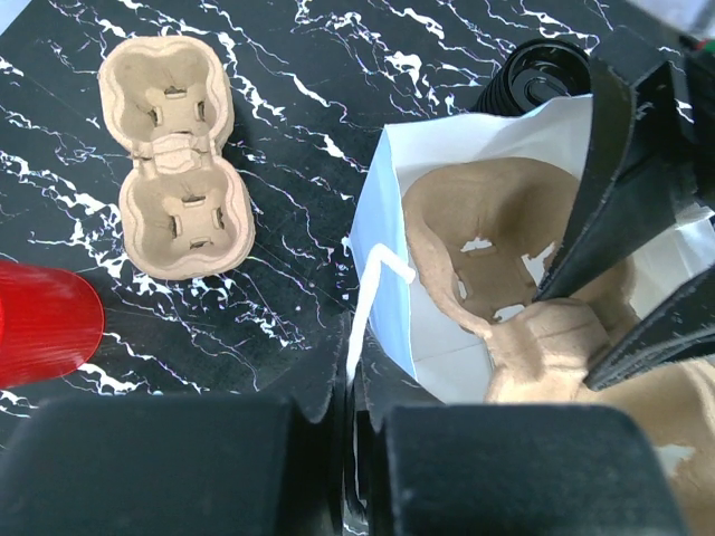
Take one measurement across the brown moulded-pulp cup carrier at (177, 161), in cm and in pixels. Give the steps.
True span ≈ 21.4 cm
Opposite edges: (157, 37), (196, 275)
Span in pixels = √((196 - 157)² + (275 - 37)²) = 241 px
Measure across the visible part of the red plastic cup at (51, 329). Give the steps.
True span ≈ 9.6 cm
Opposite edges: (51, 269), (51, 377)
Span in pixels = 377 - 269 = 108 px
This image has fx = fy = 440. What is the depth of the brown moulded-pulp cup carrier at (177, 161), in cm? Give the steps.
Depth = focal length · true span / span in pixels = 440 · 21.4 / 241 = 39.1 cm
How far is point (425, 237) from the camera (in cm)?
21.4
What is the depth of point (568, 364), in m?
0.18
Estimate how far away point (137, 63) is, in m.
0.39
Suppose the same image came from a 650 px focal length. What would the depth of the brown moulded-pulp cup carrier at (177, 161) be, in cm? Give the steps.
Depth = focal length · true span / span in pixels = 650 · 21.4 / 241 = 57.7 cm
